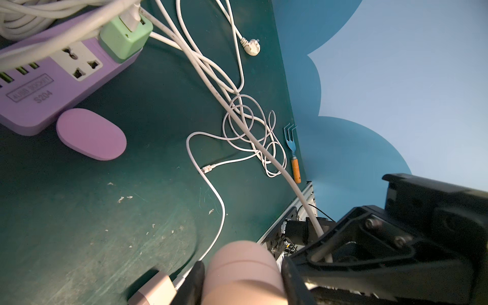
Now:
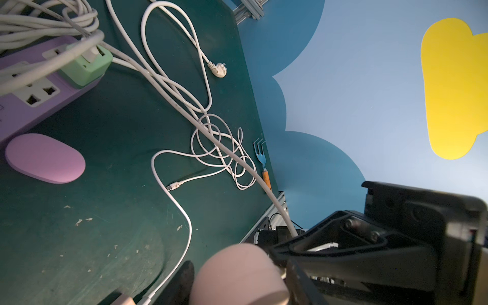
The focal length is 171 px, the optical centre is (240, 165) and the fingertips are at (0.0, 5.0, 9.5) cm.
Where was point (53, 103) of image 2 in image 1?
[97, 78]
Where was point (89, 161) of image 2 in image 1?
[129, 139]
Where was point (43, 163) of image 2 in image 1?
[89, 139]
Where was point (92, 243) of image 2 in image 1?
[132, 220]
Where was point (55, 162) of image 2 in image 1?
[99, 138]
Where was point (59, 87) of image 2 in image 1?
[102, 60]
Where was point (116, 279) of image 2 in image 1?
[154, 257]
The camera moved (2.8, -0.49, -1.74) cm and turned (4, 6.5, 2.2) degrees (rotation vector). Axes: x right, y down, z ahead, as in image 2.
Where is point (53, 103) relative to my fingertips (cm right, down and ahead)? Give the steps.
Match in image 1: (97, 78)
Lens distortion: small, but non-square pixels can throw off triangulation
Depth ≈ 18.4 cm
Right of the camera ≈ -20.1 cm
Down from the camera ≈ -6.3 cm
Offset = (right, down, depth) - fingertips = (-20.1, -6.3, 18.4) - (0.0, 5.0, 9.5) = (-20.1, -11.3, 8.9) cm
If I closed now, would that point be between the fingertips? no
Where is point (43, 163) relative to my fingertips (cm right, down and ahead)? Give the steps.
Match in image 1: (89, 139)
Lens distortion: small
With the camera's turn undone = (89, 139) rotated by (-4, -6.5, -2.2) degrees = (51, 156)
Shift in x = 51 - 43 = 8 px, too small to triangulate
Depth ≈ 17.7 cm
Right of the camera = (x - centre x) × depth / focal length = (43 - 240) × 17.7 / 171 = -20.4 cm
Down from the camera = (y - centre y) × depth / focal length = (163 - 165) × 17.7 / 171 = -0.2 cm
Offset = (right, down, depth) - fingertips = (-20.4, -0.2, 17.7) - (0.0, 5.0, 9.5) = (-20.4, -5.2, 8.2) cm
If I closed now, would that point be between the fingertips? no
